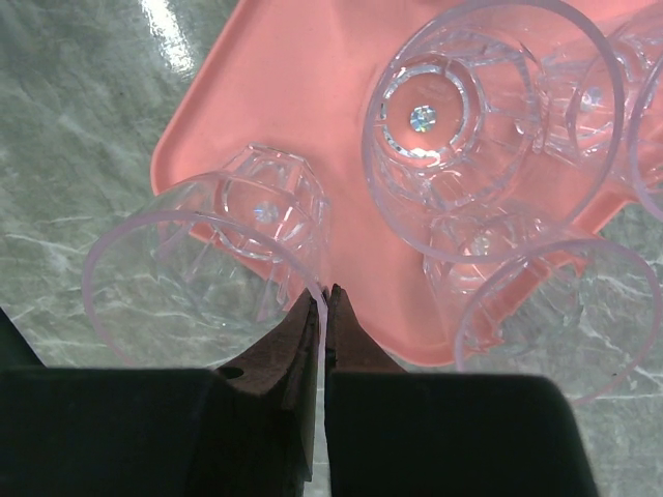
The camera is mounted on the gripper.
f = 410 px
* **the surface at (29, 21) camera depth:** 7.2 inches
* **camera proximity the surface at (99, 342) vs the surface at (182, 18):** the surface at (182, 18)
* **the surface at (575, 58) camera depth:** 8.0 inches
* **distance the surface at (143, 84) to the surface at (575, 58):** 8.5 inches
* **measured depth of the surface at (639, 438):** 13.0 inches
